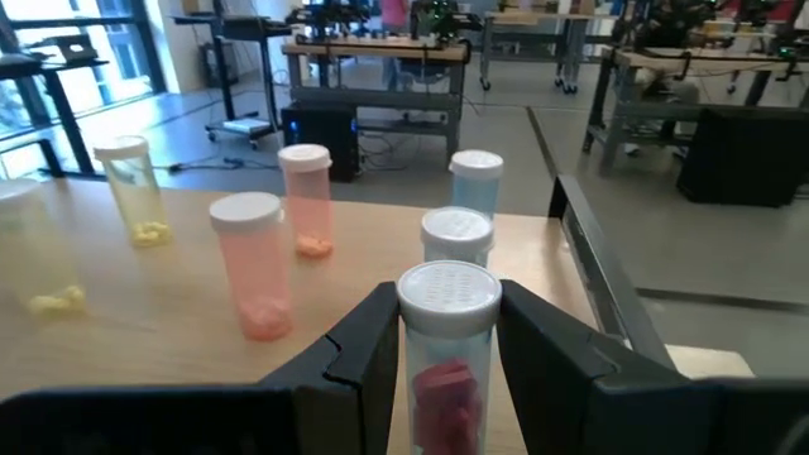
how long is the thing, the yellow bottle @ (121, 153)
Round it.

Approx. 0.07 m

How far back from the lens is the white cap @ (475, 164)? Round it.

Approx. 0.20 m

